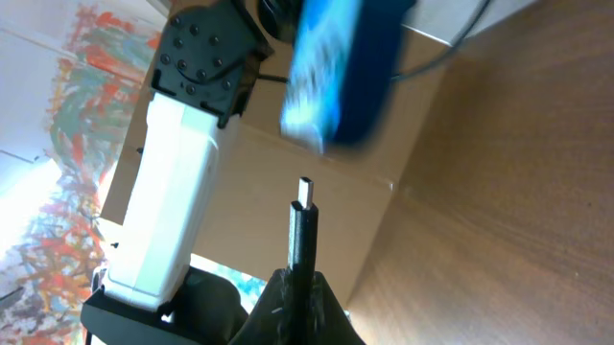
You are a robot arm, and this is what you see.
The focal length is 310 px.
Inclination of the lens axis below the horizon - 5 deg
